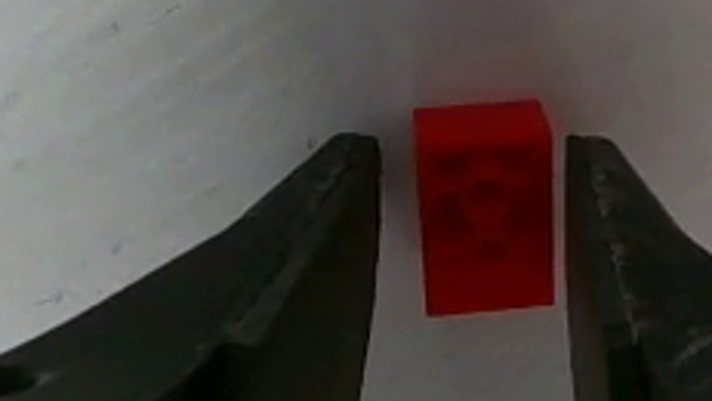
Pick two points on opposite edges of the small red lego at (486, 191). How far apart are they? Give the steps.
True size ≈ 2.6 cm
Opposite edges: (480, 102), (495, 311)
Size in pixels = sqrt((495 - 480)^2 + (311 - 102)^2) = 210 px
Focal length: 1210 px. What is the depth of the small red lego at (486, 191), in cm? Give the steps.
Distance = focal length * true size / size in pixels = 1210 * 2.6 / 210 = 15.0 cm
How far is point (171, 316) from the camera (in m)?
0.087
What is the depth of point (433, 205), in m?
0.145
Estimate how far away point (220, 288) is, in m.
0.093
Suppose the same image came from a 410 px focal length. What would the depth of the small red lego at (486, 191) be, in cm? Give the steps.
Distance = focal length * true size / size in pixels = 410 * 2.6 / 210 = 5.1 cm
